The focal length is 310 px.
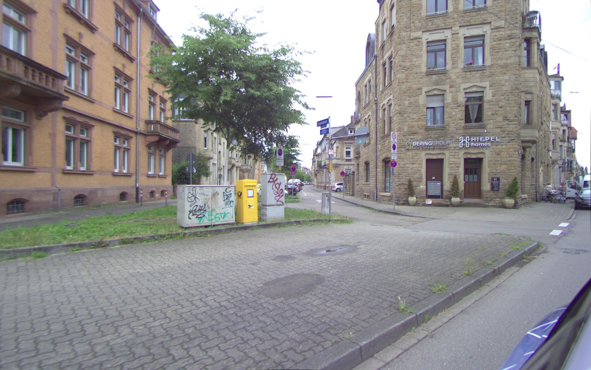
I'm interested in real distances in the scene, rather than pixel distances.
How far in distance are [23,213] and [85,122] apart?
18.8 feet

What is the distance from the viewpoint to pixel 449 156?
19828 mm

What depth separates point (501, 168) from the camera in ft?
62.0

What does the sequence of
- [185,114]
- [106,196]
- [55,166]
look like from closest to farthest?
[185,114] < [55,166] < [106,196]

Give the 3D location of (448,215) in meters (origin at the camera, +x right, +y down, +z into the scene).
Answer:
(7.90, 1.65, 15.42)

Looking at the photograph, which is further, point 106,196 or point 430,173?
point 430,173

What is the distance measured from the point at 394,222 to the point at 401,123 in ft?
36.2

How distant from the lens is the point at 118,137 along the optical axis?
62.8 ft

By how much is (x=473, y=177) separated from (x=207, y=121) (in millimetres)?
17564

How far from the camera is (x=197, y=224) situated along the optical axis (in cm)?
776

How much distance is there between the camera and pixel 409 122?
2055 cm

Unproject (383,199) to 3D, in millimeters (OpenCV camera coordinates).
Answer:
(7247, 1382, 24134)

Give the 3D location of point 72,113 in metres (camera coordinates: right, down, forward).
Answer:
(-10.64, -3.17, 14.84)

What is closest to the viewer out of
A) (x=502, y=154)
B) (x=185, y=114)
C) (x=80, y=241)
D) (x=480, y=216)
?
(x=80, y=241)

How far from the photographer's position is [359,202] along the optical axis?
24.9 metres

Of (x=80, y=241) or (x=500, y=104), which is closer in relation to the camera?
(x=80, y=241)

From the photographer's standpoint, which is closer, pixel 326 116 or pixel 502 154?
pixel 326 116

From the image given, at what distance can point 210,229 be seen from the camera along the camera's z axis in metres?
7.64

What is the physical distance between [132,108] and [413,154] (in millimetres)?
19079

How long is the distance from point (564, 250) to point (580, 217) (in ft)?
34.0

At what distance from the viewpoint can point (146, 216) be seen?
10853 millimetres

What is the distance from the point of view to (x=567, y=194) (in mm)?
25332

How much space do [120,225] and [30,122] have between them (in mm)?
7821
